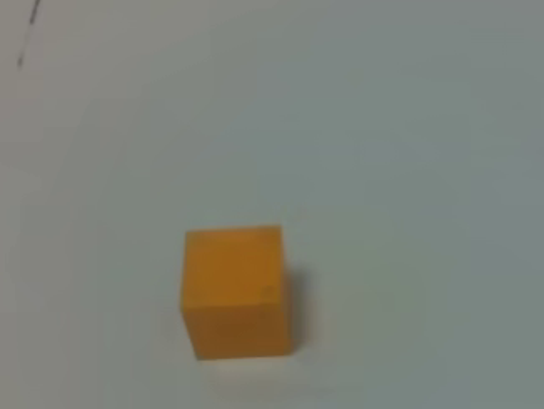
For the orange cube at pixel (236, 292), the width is 41 millimetres.
